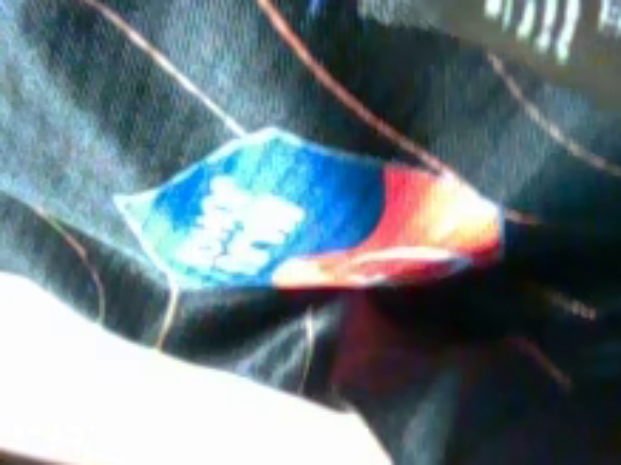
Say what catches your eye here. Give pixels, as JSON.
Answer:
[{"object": "black cloth", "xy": [554, 406]}, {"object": "red-blue logo", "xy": [284, 214]}]

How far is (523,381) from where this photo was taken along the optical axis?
10.0 centimetres

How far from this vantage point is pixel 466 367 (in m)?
0.103

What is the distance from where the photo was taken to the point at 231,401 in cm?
17.3

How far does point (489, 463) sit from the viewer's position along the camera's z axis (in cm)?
9.2

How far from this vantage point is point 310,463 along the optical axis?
0.192 metres

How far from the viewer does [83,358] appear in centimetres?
16.7
